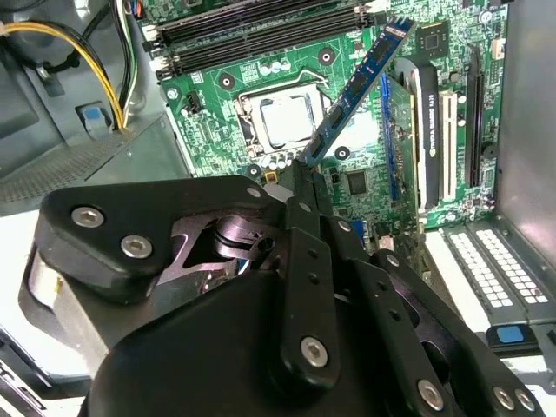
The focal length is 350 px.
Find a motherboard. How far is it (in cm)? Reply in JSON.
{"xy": [365, 186], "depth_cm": 29.2}
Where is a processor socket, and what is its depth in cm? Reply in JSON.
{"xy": [282, 117], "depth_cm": 26.2}
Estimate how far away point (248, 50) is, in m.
0.241
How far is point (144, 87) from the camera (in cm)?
27.0
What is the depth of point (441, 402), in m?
0.065
